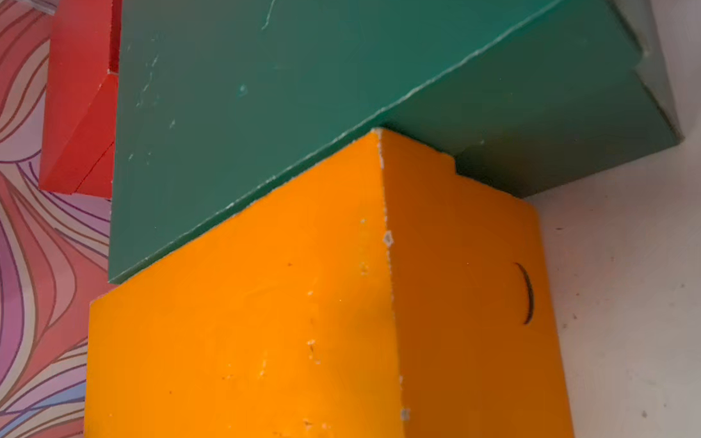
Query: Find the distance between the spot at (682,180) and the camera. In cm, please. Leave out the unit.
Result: 16.9
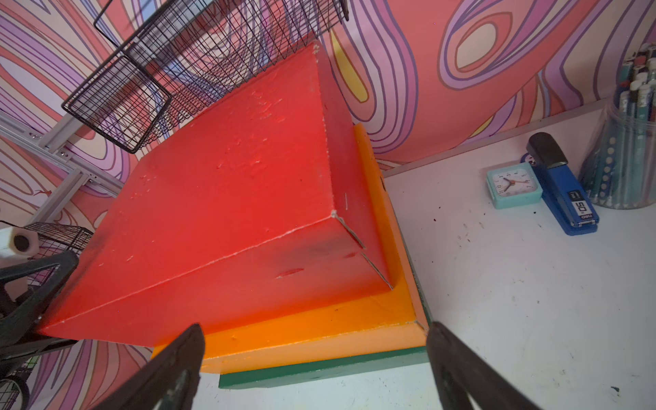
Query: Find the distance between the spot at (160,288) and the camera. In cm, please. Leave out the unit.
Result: 17.9
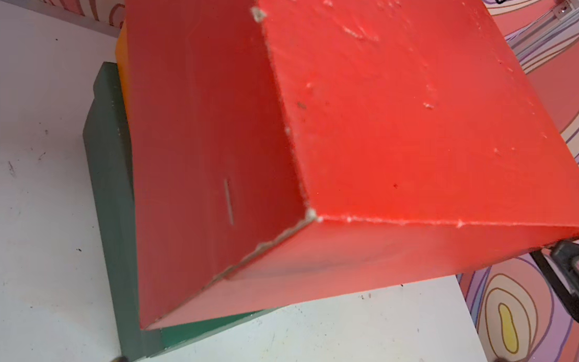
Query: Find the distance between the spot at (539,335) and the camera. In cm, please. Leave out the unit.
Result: 69.1
